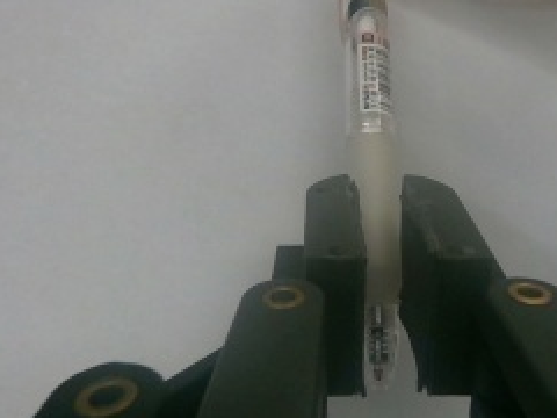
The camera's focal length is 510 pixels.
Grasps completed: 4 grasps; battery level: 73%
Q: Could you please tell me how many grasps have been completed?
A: 4 grasps have been completed.
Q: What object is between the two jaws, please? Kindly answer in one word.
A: Pen
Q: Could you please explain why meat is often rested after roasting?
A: Resting lets the juices settle back through the meat, so it stays moist when carved.
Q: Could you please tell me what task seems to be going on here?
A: The gripper seems to be picking up or receiving a pen.
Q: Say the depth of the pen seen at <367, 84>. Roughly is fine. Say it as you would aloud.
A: five inches
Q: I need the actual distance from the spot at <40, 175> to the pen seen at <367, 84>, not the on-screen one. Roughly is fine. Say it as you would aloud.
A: four inches
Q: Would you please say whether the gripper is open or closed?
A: Partly open, around the pen
